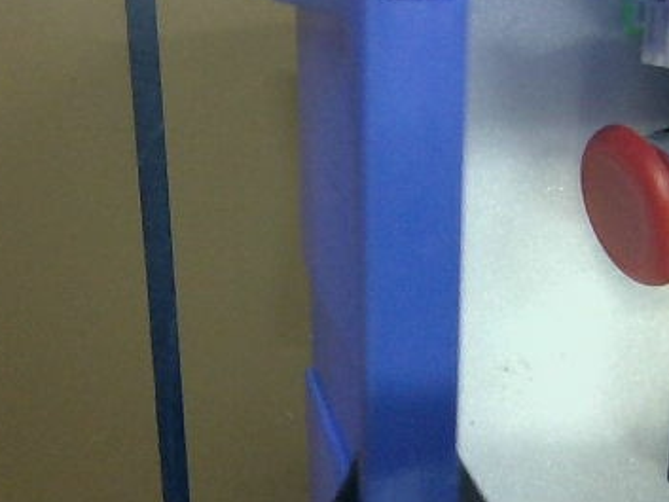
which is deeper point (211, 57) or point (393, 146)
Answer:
point (211, 57)
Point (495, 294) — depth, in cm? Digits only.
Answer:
22.9
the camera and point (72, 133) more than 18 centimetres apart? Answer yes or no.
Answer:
Yes.
